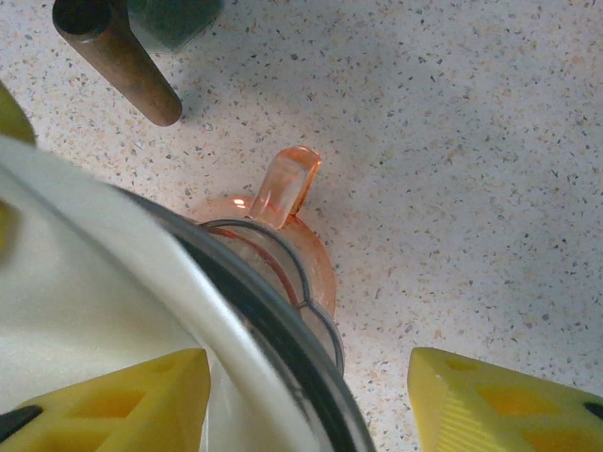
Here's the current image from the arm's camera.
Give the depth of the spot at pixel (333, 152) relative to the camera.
Approximately 20.8 centimeters
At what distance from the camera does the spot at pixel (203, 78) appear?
Approximately 20.9 centimeters
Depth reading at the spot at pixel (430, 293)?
Approximately 20.9 centimeters
